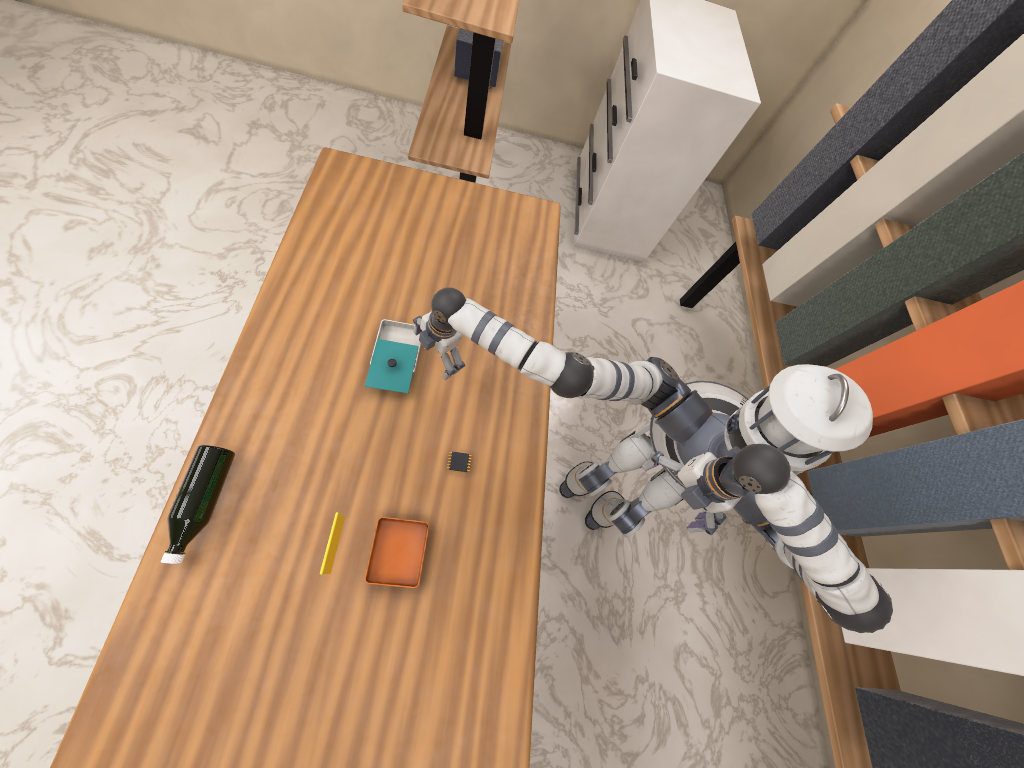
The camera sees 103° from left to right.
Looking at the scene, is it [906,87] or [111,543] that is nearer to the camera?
[906,87]

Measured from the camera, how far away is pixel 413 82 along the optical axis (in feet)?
8.20

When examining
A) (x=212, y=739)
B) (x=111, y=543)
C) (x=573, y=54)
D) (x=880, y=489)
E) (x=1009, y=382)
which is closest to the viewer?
(x=212, y=739)

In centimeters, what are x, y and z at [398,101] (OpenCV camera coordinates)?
(-73.0, -181.7, 260.1)

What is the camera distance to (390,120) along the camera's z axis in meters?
2.52

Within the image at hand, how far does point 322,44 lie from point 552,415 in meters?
2.53

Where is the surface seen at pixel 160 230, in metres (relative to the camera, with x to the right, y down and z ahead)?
(-1.660, -0.725, 1.910)

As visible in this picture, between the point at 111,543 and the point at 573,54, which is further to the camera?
the point at 573,54

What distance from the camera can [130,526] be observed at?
143.1 centimetres

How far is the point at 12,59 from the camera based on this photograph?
6.997 feet

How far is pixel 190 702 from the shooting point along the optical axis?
71.0 cm

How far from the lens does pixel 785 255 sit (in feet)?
4.88

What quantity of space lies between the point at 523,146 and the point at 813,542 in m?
2.79

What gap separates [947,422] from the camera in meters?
1.38

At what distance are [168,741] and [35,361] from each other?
1.71 meters

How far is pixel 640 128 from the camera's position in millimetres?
1743

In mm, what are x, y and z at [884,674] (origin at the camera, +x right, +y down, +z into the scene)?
(1049, 818, 1139)

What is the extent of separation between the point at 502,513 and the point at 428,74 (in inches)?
105.96

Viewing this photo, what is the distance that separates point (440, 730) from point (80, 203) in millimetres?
2647

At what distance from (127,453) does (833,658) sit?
2.43 meters

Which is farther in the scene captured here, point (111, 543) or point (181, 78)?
point (181, 78)

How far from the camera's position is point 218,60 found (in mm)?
2428

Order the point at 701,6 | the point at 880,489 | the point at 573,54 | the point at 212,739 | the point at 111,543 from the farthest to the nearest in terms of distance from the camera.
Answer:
the point at 573,54 → the point at 701,6 → the point at 111,543 → the point at 880,489 → the point at 212,739
